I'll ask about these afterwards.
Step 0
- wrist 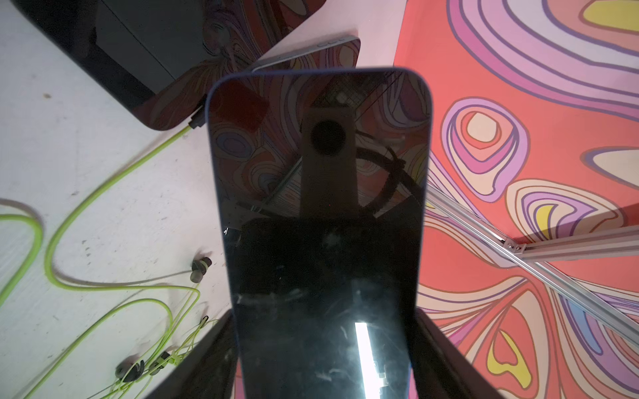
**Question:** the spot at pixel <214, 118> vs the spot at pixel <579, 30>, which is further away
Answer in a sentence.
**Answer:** The spot at pixel <579, 30> is further.

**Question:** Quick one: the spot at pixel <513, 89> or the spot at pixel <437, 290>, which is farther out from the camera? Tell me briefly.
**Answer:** Looks like the spot at pixel <437, 290>.

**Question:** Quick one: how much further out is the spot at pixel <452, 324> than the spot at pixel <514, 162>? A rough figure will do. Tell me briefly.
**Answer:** 0.14 metres behind.

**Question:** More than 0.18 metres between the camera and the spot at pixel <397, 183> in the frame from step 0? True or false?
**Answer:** false

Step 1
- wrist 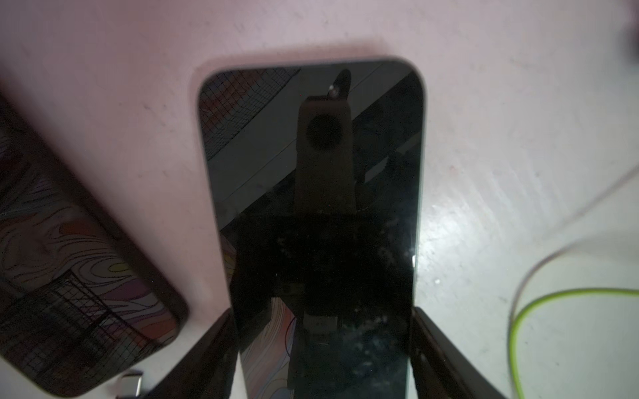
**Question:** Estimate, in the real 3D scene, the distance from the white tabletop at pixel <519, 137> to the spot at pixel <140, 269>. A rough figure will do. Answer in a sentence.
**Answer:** They're about 0.15 metres apart.

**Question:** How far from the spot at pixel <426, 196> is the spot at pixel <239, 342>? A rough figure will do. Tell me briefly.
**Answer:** Best guess: 0.09 metres.

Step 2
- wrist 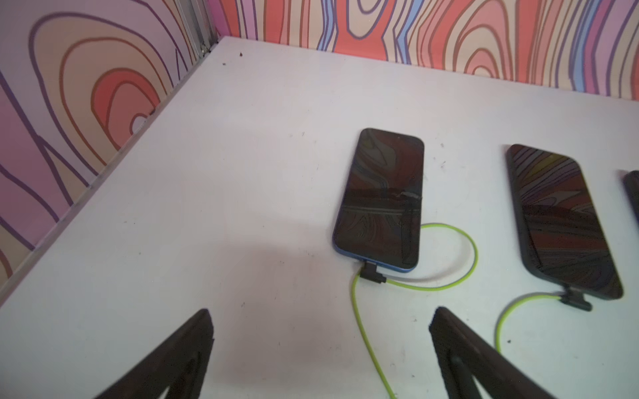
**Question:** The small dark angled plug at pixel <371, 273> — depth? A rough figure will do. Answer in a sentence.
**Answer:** It's roughly 0.18 metres from the lens.

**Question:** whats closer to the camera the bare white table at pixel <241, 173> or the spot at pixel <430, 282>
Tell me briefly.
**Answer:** the spot at pixel <430, 282>

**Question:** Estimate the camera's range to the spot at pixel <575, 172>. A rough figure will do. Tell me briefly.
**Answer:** Depth: 0.24 metres.

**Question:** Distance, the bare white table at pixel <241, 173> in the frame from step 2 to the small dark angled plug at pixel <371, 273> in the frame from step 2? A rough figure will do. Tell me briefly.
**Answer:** About 0.15 metres.

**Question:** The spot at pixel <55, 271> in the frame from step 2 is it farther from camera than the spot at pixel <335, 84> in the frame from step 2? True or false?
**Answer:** false

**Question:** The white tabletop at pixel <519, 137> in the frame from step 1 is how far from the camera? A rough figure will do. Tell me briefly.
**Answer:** 0.08 metres from the camera.

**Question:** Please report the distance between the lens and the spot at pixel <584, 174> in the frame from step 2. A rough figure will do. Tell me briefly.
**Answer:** Looks like 0.25 metres.

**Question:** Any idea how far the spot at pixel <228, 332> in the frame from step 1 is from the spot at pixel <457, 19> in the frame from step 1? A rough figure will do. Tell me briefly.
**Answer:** Best guess: 0.13 metres.

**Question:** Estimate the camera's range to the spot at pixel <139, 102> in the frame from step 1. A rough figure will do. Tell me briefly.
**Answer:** 0.07 metres.

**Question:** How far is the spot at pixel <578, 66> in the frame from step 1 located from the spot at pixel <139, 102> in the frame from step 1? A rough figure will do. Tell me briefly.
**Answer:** About 0.15 metres, straight-line.

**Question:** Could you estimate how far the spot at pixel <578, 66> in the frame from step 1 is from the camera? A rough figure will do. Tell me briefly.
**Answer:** 0.08 metres from the camera.

